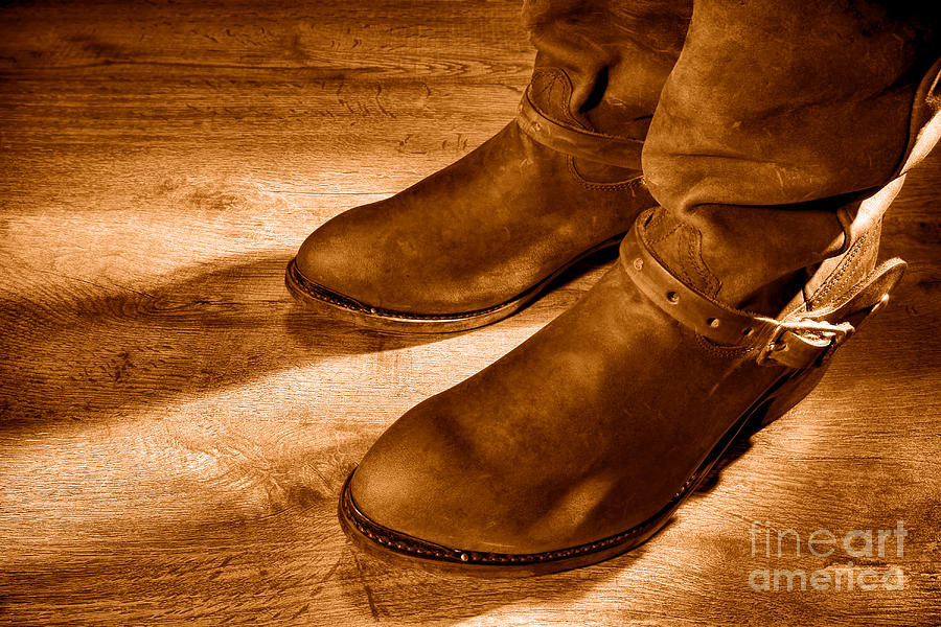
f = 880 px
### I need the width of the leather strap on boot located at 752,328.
Approximately 0.022 m.

